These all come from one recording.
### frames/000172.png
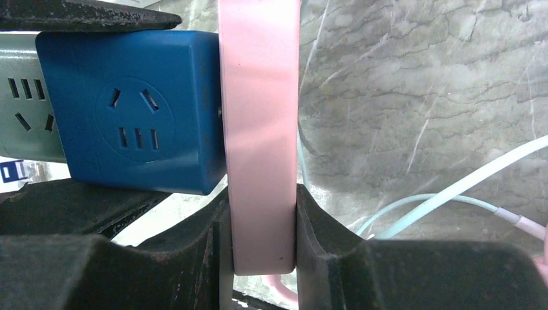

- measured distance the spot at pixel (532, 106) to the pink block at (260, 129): 0.126 meters.
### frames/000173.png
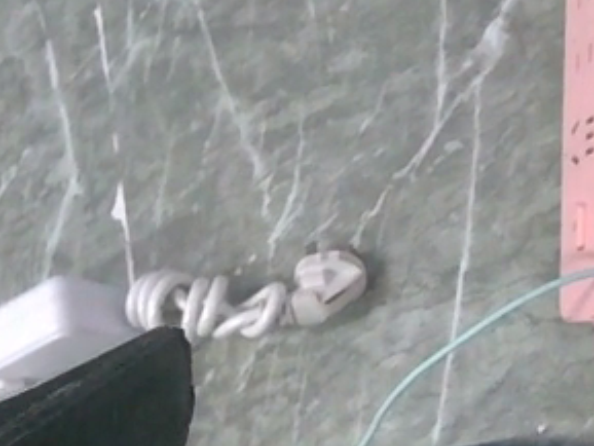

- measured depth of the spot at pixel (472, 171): 0.412 meters.
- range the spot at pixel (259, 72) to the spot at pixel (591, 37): 0.197 meters.
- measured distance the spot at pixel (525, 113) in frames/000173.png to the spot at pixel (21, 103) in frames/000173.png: 0.326 meters.
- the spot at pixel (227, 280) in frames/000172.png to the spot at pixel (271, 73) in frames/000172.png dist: 0.073 meters.
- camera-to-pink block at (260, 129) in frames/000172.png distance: 0.100 meters.
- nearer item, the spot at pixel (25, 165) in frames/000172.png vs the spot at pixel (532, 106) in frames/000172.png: The spot at pixel (532, 106) in frames/000172.png.
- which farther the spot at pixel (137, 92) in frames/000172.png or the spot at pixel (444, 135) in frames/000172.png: The spot at pixel (444, 135) in frames/000172.png.
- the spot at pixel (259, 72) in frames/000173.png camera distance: 0.490 meters.
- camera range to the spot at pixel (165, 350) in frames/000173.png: 0.142 meters.
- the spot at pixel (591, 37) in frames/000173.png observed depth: 0.348 meters.
